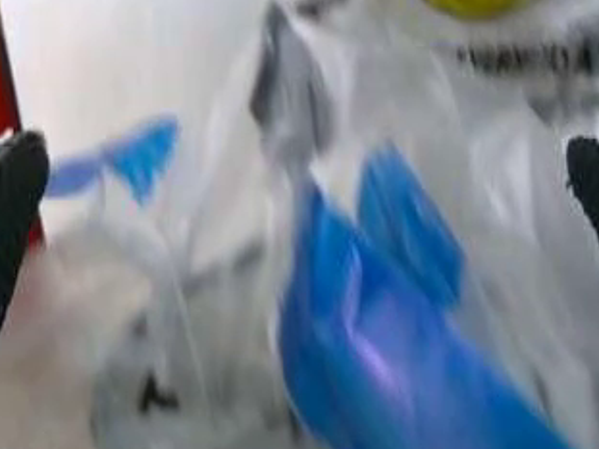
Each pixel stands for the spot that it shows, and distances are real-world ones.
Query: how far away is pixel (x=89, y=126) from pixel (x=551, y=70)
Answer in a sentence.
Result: The distance separating pixel (x=551, y=70) and pixel (x=89, y=126) is roughly 618 mm.
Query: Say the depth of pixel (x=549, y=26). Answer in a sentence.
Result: The camera sees pixel (x=549, y=26) at a depth of 421 mm.
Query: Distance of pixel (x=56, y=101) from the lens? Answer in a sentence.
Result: From where the picture was taken, pixel (x=56, y=101) is about 875 mm away.
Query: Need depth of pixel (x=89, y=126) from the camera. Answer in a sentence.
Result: The estimated depth of pixel (x=89, y=126) from the camera is 841 mm.
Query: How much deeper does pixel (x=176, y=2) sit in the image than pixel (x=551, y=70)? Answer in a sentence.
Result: The depth gap between pixel (x=551, y=70) and the farther pixel (x=176, y=2) is 255 mm.
